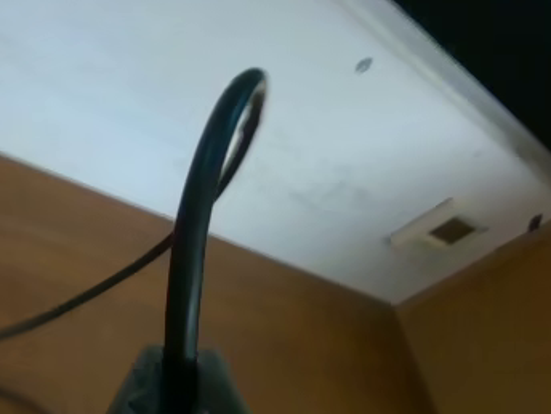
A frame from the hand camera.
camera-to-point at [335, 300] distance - 95.3 centimetres
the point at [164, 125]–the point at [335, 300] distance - 49.8 centimetres
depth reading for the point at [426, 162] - 77.7 centimetres
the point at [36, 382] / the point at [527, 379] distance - 78.7 centimetres
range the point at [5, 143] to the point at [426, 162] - 56.3 centimetres
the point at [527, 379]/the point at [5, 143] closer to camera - The point at [5, 143]
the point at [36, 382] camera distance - 45.0 centimetres
